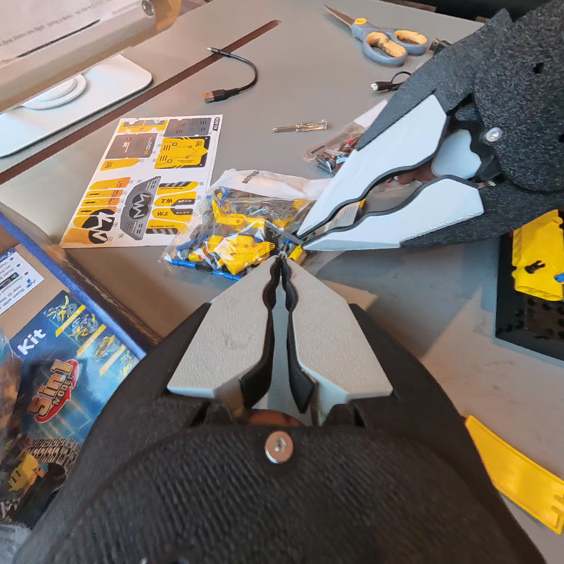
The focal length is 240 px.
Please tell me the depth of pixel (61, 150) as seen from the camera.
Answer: Approximately 272mm.
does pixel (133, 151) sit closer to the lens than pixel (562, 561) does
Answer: No.
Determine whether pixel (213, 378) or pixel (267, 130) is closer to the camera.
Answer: Pixel (213, 378).
